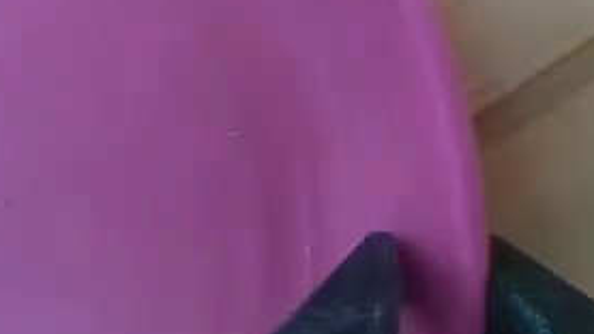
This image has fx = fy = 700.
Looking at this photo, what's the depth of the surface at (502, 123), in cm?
It's roughly 10.4 cm from the lens.
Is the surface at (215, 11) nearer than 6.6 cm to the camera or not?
no
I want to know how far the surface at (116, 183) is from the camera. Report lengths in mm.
That's 127 mm.
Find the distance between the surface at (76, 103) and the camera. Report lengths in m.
Close to 0.126 m.
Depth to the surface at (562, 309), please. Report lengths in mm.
75 mm, roughly.
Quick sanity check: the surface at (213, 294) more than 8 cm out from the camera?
yes
